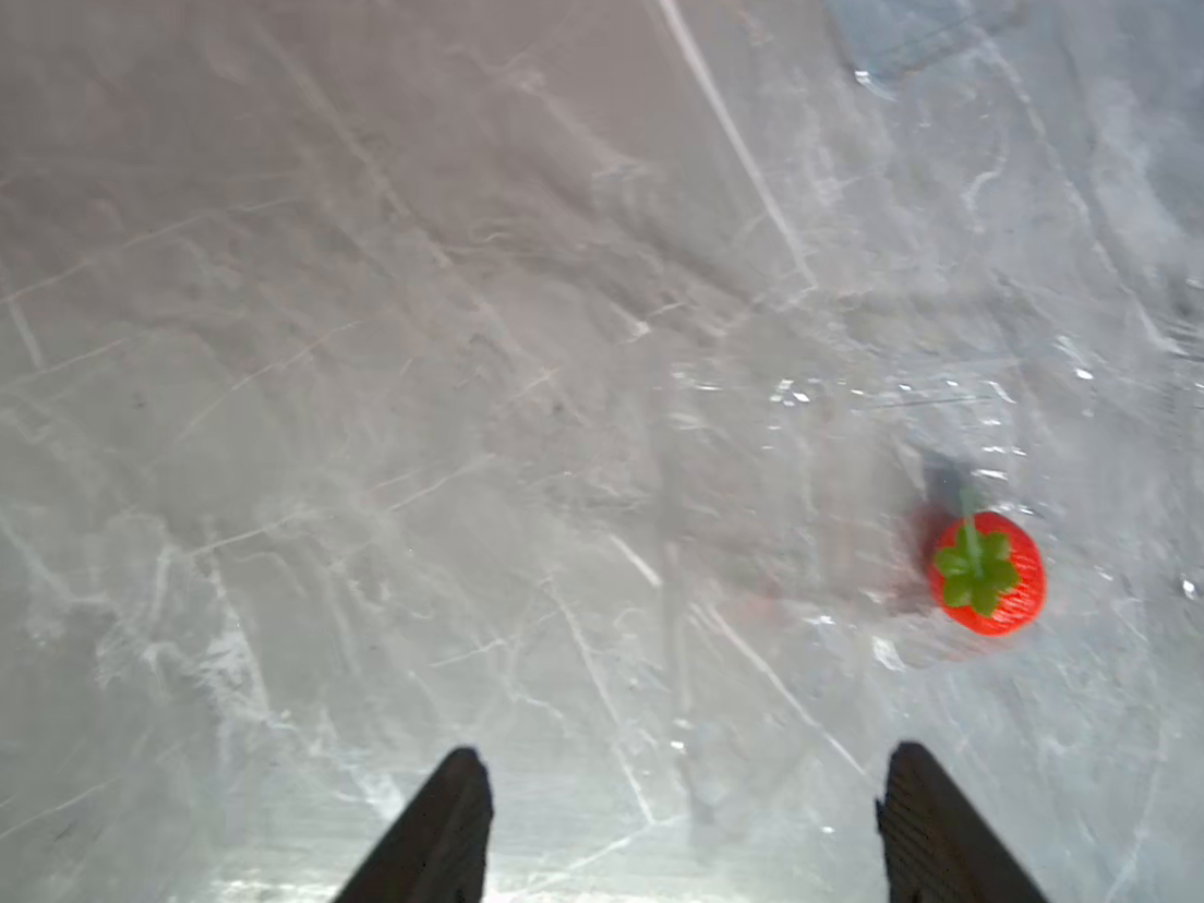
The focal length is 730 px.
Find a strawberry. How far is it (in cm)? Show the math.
Pixel: (987, 575)
Edge pixels: (948, 615), (1028, 535)
Size in the image = √((1028 − 948)² + (615 − 535)²) = 113 px
Actual size ≈ 3.8 cm
Depth = focal length × actual size / size in the image = 730 × 3.8 / 113 = 24.5 cm
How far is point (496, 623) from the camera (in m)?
0.229
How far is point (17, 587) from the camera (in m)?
0.192
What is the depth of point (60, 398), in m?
0.199
